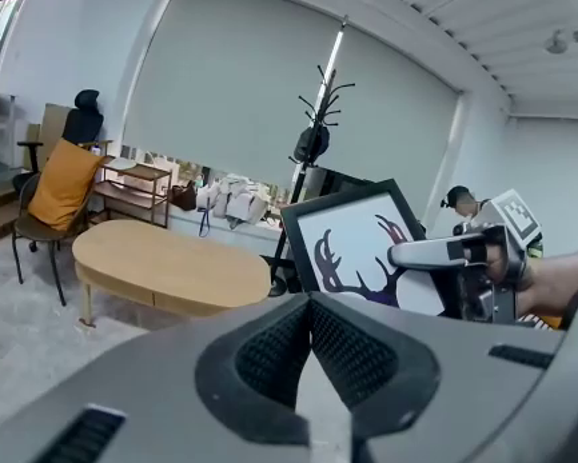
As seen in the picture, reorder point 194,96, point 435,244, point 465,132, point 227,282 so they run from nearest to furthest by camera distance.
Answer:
point 435,244 < point 227,282 < point 194,96 < point 465,132

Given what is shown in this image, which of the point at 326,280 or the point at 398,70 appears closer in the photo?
the point at 326,280

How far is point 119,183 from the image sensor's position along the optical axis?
145.0 cm

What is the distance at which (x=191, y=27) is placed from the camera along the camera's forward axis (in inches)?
45.65

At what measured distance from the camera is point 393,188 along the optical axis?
228mm

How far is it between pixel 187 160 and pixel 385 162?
197.4 centimetres

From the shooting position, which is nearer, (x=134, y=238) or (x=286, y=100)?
(x=134, y=238)

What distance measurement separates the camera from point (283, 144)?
5.642ft

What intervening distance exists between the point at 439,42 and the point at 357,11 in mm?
926

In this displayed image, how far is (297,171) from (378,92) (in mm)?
1179

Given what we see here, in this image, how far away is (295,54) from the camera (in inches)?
54.23

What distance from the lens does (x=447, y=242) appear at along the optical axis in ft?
0.571

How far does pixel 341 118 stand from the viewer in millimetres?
1665

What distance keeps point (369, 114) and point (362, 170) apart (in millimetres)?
581

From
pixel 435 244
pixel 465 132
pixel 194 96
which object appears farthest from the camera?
pixel 465 132

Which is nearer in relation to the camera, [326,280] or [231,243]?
[326,280]

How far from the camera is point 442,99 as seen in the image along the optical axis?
1.670 metres

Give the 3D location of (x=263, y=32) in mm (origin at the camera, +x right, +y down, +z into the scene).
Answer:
(-268, -1752, 1264)

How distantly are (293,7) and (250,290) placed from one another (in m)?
2.342

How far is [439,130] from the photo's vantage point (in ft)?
5.974

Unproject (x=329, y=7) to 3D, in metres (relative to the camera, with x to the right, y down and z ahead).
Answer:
(0.343, -2.061, 1.141)

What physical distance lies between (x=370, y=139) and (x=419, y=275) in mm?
1967

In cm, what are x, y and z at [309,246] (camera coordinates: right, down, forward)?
(2.1, 1.6, 21.6)
